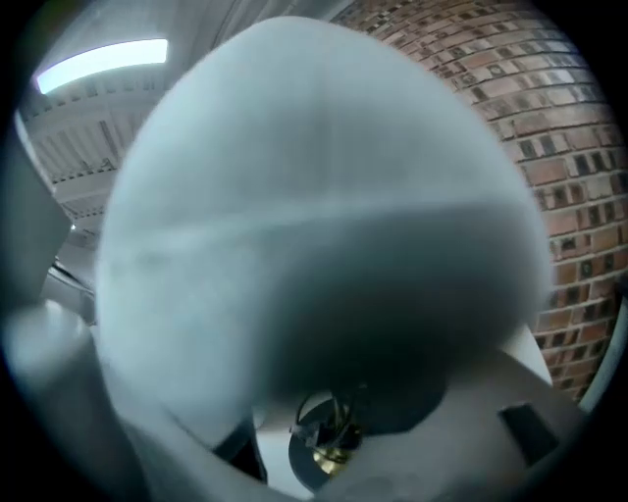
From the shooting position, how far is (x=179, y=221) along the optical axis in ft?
1.419

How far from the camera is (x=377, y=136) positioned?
0.374 m
